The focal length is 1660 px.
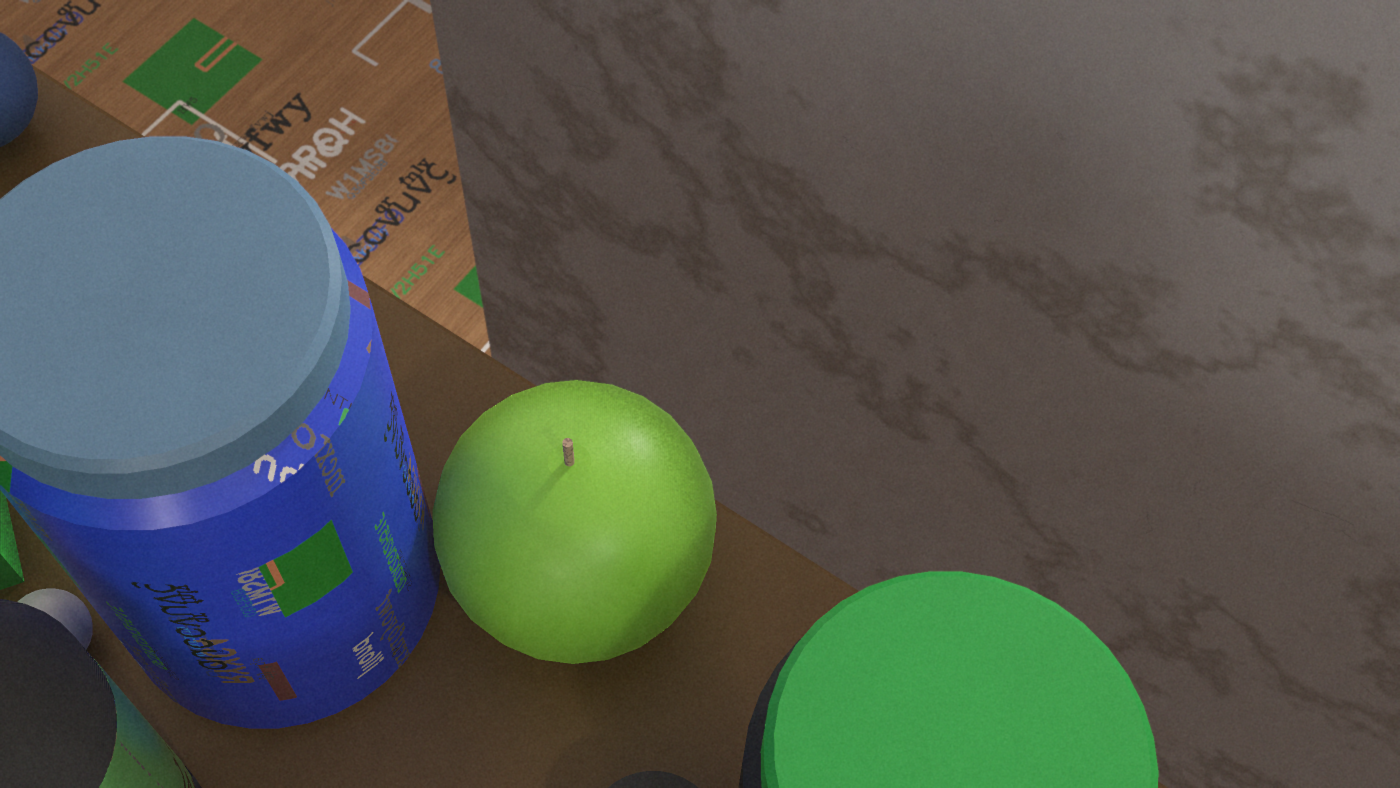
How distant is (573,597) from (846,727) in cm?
9.0

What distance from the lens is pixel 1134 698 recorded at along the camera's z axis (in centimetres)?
34.1

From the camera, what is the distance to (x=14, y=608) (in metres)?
0.339

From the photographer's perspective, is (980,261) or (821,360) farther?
(821,360)

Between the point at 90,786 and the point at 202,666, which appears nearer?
the point at 90,786

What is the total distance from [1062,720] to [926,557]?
0.644 m

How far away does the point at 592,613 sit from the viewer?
404mm

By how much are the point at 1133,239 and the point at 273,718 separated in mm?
389

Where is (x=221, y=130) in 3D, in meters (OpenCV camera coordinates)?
(-0.431, -0.238, 1.497)

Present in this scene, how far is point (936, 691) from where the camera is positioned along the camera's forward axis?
13.40 inches

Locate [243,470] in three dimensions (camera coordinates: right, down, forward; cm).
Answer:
(-9.0, 1.5, 32.6)

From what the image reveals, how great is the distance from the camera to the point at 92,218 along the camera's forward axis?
336 millimetres

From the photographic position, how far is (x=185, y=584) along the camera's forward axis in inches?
13.73

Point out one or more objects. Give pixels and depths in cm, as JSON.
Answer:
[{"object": "jar", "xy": [211, 428], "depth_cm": 31.3}]

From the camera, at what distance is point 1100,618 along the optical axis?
2.970 feet

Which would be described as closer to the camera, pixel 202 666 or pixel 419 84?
pixel 202 666

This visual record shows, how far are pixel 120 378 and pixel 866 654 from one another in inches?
6.24

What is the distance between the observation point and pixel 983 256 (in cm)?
72.2
